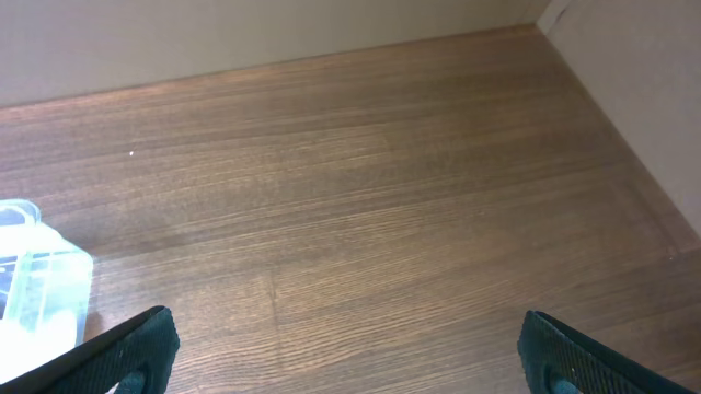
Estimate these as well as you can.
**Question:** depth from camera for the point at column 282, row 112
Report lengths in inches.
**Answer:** 17.8

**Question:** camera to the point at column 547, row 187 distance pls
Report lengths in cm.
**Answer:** 42.6

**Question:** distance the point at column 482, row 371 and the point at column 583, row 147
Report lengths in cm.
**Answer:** 31.7

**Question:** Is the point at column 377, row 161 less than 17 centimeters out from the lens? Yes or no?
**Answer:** no

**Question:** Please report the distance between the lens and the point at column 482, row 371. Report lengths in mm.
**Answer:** 330

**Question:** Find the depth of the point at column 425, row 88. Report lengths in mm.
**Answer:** 486

